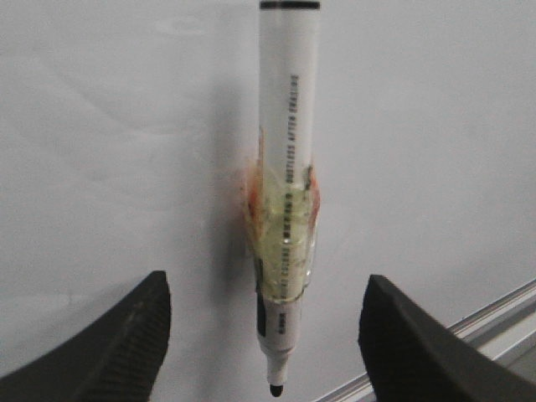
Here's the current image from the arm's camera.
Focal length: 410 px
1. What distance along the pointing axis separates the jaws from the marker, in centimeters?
1.0
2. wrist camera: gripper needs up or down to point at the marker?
up
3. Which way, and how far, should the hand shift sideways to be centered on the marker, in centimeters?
right 0.4
